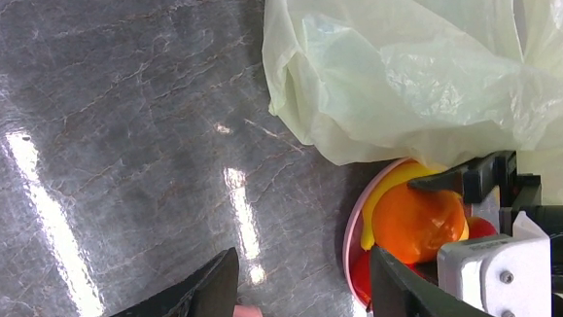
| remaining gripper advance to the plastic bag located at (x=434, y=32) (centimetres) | 15.6 |
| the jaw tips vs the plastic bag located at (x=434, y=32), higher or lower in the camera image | lower |
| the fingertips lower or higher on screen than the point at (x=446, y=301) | higher |
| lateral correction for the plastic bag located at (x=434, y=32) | right |
